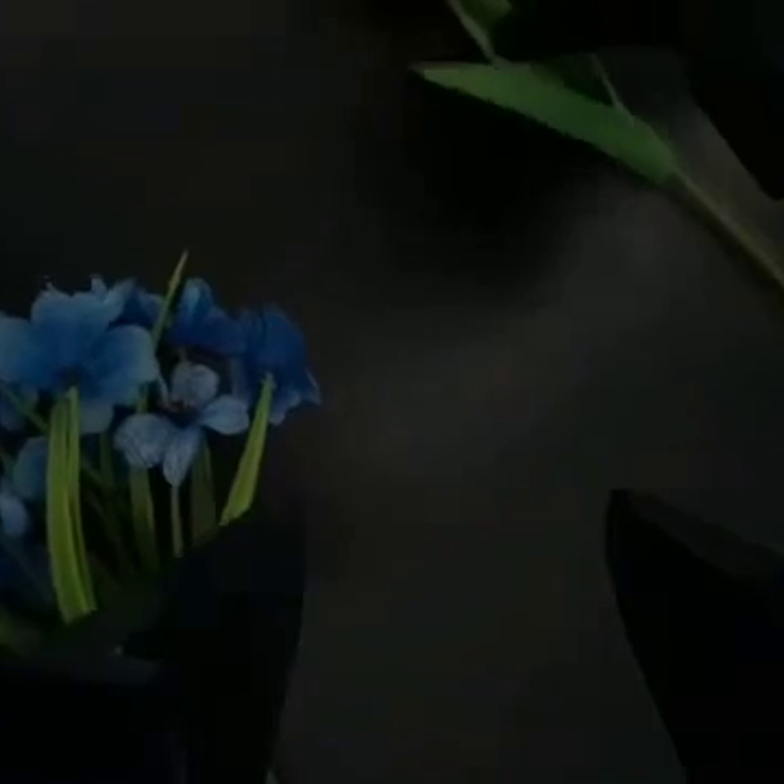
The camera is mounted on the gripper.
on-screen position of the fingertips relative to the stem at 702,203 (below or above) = below
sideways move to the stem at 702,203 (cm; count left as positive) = -10.9
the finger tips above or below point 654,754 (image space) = above
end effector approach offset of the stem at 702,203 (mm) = 187
